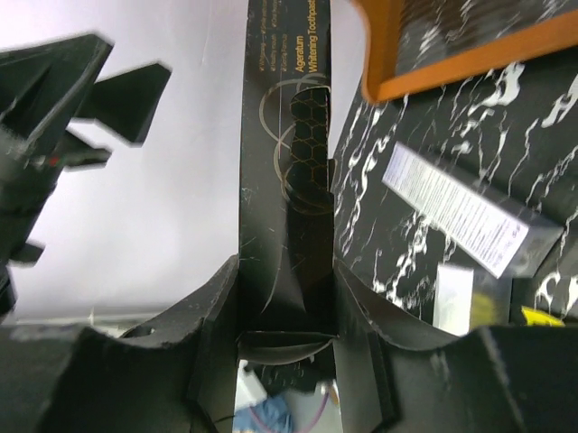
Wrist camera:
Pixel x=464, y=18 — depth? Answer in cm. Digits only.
33.6

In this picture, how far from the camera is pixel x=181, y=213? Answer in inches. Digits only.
25.3

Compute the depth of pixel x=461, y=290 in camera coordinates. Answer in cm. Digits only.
27.6

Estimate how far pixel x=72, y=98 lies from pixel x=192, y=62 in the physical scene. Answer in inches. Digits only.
12.5

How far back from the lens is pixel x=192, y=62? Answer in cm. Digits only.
49.5

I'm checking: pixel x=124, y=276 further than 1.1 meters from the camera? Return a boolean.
false

